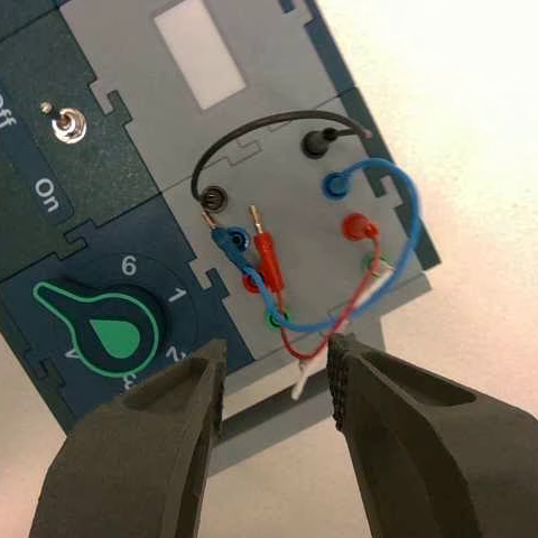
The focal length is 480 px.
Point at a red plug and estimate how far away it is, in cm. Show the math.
Location: (269, 268)
Endpoints: (252, 205), (275, 292)
Apparent size = √((275 − 252)² + (292 − 205)²) = 90 px
Real size ≈ 4.4 cm
Depth = focal length × real size ÷ apparent size = 480 × 4.4 ÷ 90 = 23.5 cm
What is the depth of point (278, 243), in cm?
24.0
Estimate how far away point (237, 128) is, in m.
0.23
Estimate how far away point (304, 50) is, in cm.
22.6
